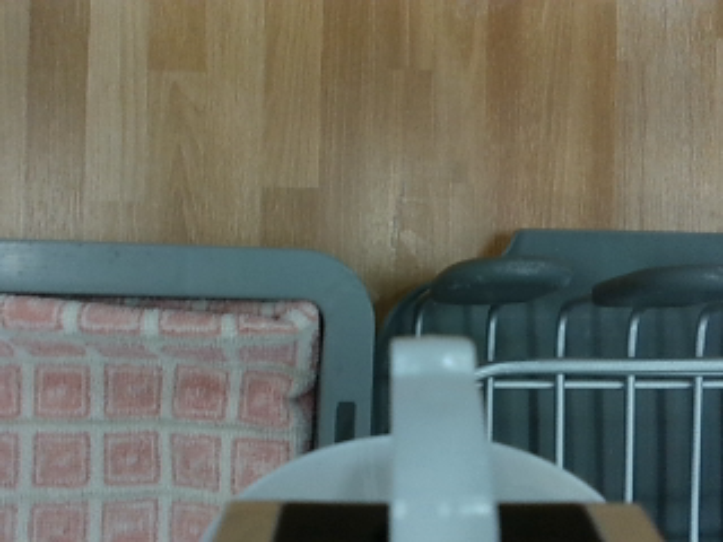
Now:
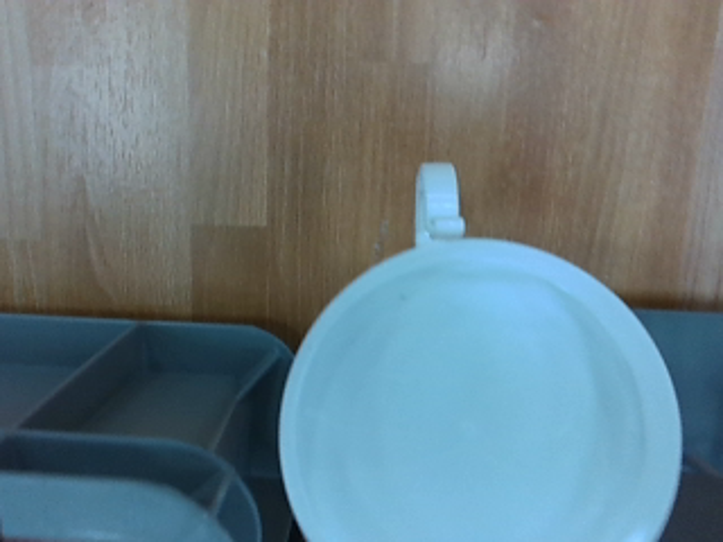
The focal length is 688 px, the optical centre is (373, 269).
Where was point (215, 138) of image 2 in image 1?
[281, 123]
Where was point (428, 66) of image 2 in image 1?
[431, 72]
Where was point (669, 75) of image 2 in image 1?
[590, 78]
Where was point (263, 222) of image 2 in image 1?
[316, 184]
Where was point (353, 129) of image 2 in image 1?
[381, 115]
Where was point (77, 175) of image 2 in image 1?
[177, 151]
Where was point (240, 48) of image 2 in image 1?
[301, 60]
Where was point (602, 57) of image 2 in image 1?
[545, 66]
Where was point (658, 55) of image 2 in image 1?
[581, 65]
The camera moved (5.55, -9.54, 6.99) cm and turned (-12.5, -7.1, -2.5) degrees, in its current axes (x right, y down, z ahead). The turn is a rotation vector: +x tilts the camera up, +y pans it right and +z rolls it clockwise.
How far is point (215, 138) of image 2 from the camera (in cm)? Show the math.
Match in image 1: (281, 123)
Lens distortion: small
Without the rotation = (281, 123) rotated by (12.5, 7.1, 2.5) degrees = (374, -45)
Shift in y = -45 - 138 = -183 px
Pixels from centre = -45 - 269 = -314 px
Depth = (focal length * move down - pixels from centre * move ahead) / shift = (688 * (-9.54) - (-314) * 6.99) / (-183) = (-6563.52 - (-2194.86)) / (-183) = -4368.66 / (-183) = 23.9 cm
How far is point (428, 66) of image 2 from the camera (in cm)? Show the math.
Match in image 1: (431, 72)
Lens distortion: small
Without the rotation = (431, 72) rotated by (12.5, 7.1, 2.5) degrees = (541, -105)
Shift in y = -105 - 66 = -171 px
Pixels from centre = -105 - 269 = -374 px
Depth = (focal length * move down - pixels from centre * move ahead) / shift = (688 * (-9.54) - (-374) * 6.99) / (-171) = (-6563.52 - (-2614.26)) / (-171) = -3949.26 / (-171) = 23.1 cm
